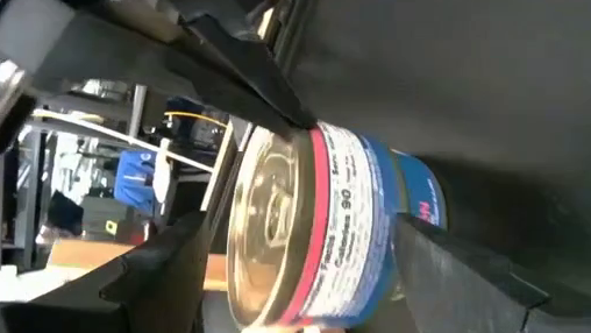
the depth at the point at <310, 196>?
The point at <310, 196> sits about 0.12m away.
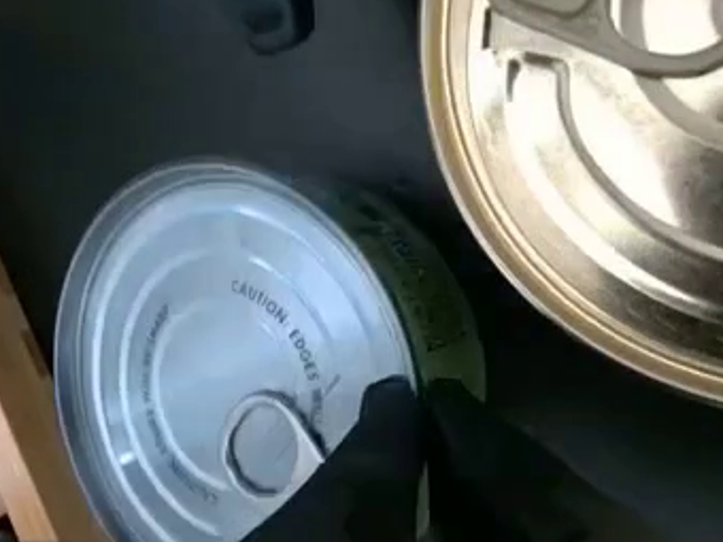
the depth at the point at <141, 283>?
The point at <141, 283> sits about 0.12m away.
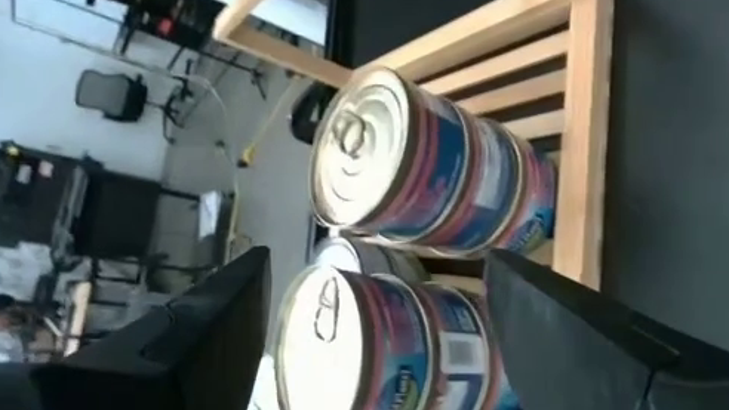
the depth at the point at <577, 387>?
The point at <577, 387> sits about 0.07m away.
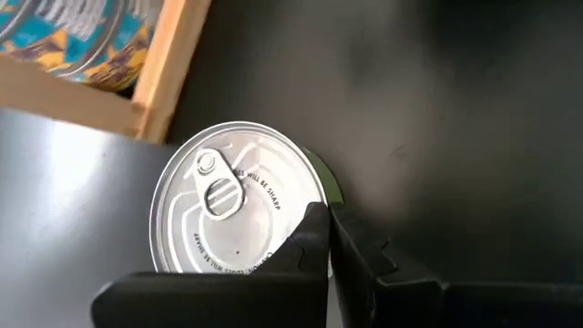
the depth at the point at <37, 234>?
The point at <37, 234> sits about 0.22m away.
